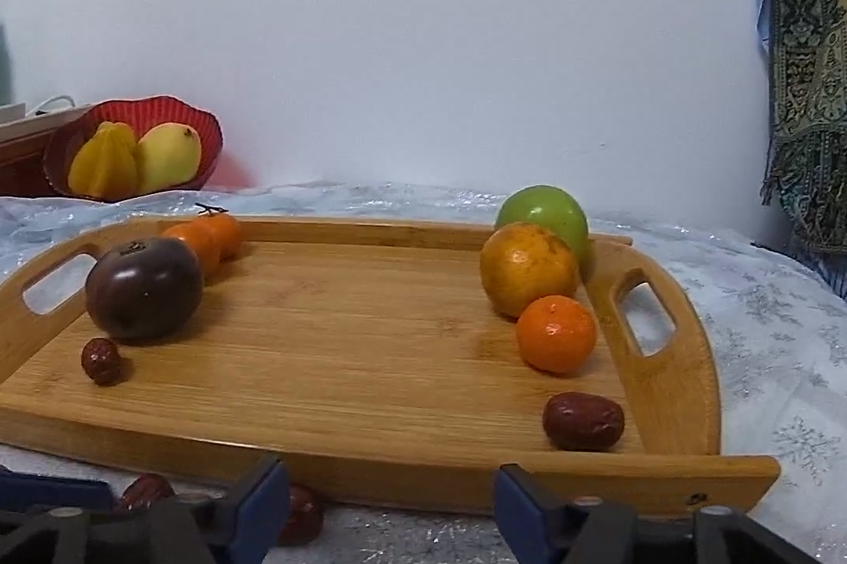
**Question:** From the camera's point of view, which is nearer: the wooden tray or the red bowl?
**Answer:** the wooden tray

**Question:** Between the tangerine at pixel (557, 334) and the red bowl at pixel (72, 131), how far is it? Roughly is fine.
**Answer:** approx. 25 in

**Question:** Between the tangerine at pixel (557, 334) and the green apple at pixel (548, 206), what's closest to the camera?
**Answer:** the tangerine

